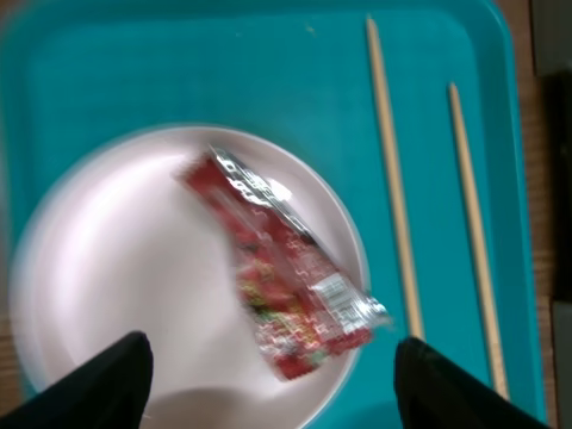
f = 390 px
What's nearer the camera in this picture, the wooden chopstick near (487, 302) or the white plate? the white plate
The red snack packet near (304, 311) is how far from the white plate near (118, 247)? approx. 11.1 cm
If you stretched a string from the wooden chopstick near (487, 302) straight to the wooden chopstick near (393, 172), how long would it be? approx. 10.8 cm
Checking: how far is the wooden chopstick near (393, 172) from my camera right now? approx. 24.4 cm
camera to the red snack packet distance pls approx. 21.1 cm
